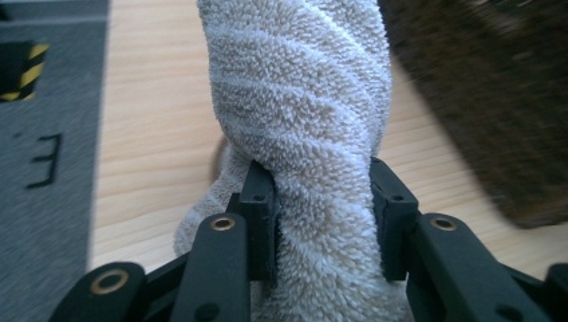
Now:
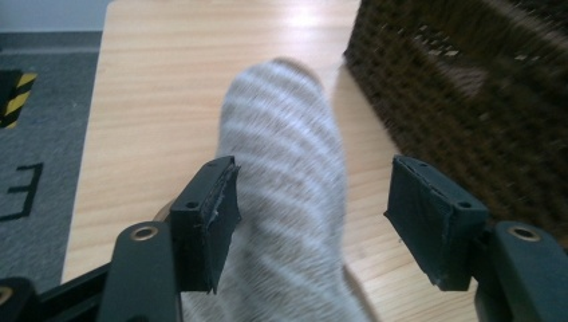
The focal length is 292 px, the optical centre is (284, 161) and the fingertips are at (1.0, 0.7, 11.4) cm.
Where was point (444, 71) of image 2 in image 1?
[480, 8]
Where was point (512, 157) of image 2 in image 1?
[556, 96]
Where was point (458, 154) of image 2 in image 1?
[492, 99]
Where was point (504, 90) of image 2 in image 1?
[550, 22]
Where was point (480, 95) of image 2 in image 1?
[521, 31]
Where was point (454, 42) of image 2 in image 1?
out of view
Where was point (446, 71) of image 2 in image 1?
[484, 7]
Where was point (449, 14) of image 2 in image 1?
out of view
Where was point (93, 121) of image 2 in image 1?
[108, 85]
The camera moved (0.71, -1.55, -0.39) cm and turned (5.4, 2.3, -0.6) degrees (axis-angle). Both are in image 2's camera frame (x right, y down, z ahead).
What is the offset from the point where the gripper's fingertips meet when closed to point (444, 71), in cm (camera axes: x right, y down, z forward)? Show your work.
Match in image 1: (480, 8)
Lens distortion: small
Without the rotation = (480, 8) rotated by (-5.4, -2.3, 0.6) degrees = (457, 47)
Shift in y = 47 − 71 = -24 px
Pixels from centre = 47 − 161 = -114 px
Depth = (focal length × move down − pixels from centre × move ahead) ÷ shift = (292 × (-1.55) − (-114) × (-0.39)) ÷ (-24) = (-452.6 − 44.46) ÷ (-24) = -497.06 ÷ (-24) = 20.7 cm
Right of the camera = (x − centre x) × depth ÷ focal length = (444 − 284) × 20.7 ÷ 292 = 11.3 cm
Down from the camera = (y − centre y) × depth ÷ focal length = (71 − 161) × 20.7 ÷ 292 = -6.4 cm
Offset = (right, down, depth) − fingertips = (11.3, -6.4, 20.7) − (1.0, 0.7, 11.4) = (10.3, -7.1, 9.3) cm
Between the fingers? no
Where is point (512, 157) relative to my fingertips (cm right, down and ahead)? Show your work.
Match in image 1: (556, 96)
Lens distortion: small
Without the rotation = (556, 96) rotated by (-5.4, -2.3, 0.6) degrees = (531, 129)
Shift in y = 129 − 157 = -28 px
Pixels from centre = 129 − 161 = -32 px
Depth = (focal length × move down − pixels from centre × move ahead) ÷ shift = (292 × (-1.55) − (-32) × (-0.39)) ÷ (-28) = (-452.6 − 12.48) ÷ (-28) = -465.08 ÷ (-28) = 16.6 cm
Right of the camera = (x − centre x) × depth ÷ focal length = (512 − 284) × 16.6 ÷ 292 = 13.0 cm
Down from the camera = (y − centre y) × depth ÷ focal length = (157 − 161) × 16.6 ÷ 292 = -0.2 cm
Offset = (right, down, depth) − fingertips = (13.0, -0.2, 16.6) − (1.0, 0.7, 11.4) = (12.0, -0.9, 5.2) cm
Between the fingers? no
